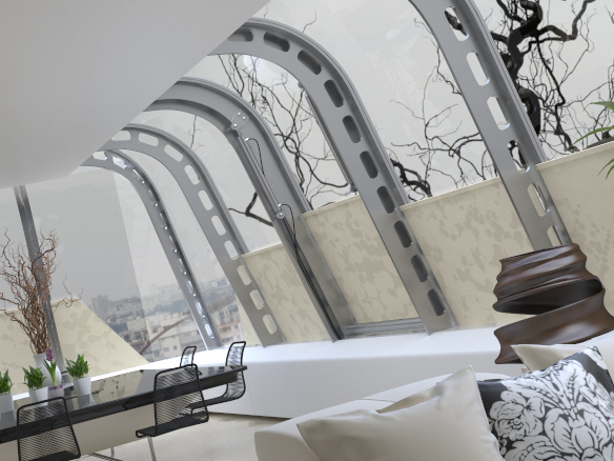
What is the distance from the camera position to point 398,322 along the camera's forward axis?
7.76m

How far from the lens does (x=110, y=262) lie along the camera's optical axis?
36.7ft

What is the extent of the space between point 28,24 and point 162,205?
642 cm

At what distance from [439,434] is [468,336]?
4.00 m

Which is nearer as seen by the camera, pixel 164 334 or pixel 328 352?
pixel 328 352

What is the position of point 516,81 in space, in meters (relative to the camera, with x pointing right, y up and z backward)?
(1.27, 0.90, -5.71)

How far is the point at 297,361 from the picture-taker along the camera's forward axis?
8648 millimetres

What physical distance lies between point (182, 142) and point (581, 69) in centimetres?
522

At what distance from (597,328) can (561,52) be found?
1642 mm

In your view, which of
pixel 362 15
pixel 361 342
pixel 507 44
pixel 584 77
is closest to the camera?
pixel 584 77

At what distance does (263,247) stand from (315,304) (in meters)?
1.26

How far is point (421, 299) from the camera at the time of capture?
7.16m

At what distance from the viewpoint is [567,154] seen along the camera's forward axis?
5.64 m

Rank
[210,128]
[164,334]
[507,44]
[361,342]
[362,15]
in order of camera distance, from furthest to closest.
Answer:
1. [164,334]
2. [210,128]
3. [361,342]
4. [362,15]
5. [507,44]

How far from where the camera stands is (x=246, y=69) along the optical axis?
774 cm

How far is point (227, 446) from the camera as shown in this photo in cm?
841

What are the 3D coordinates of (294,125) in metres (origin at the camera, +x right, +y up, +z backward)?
(-0.10, 0.88, -7.97)

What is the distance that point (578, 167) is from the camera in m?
5.52

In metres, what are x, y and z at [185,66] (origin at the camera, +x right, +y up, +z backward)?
(-0.81, 1.09, -6.30)

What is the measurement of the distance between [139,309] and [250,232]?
2.52m

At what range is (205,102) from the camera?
8.18m

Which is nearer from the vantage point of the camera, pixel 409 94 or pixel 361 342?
pixel 409 94

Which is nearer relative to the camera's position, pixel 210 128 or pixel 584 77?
pixel 584 77
